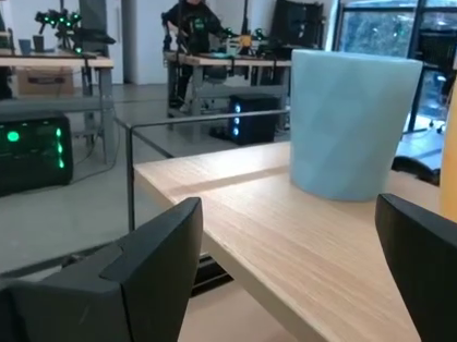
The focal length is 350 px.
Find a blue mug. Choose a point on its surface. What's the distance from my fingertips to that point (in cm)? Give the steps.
Where the fingertips would meet: pixel (288, 211), depth ≈ 11.0 cm
Blue mug: pixel (352, 125), depth ≈ 22.7 cm
Ahead = object depth − fingertip depth = 22.7 − 11.0 = 11.7 cm
Right of the fingertips ≈ 5.3 cm
Down from the fingertips ≈ -3.4 cm
Distance = √(ahead² + right² + down²) = √(11.7² + 5.3² + (-3.4)²) = 13.3 cm
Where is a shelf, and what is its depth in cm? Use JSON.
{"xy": [274, 223], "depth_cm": 21.2}
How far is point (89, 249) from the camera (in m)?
1.839
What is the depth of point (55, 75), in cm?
258.8
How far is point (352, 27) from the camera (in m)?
5.164
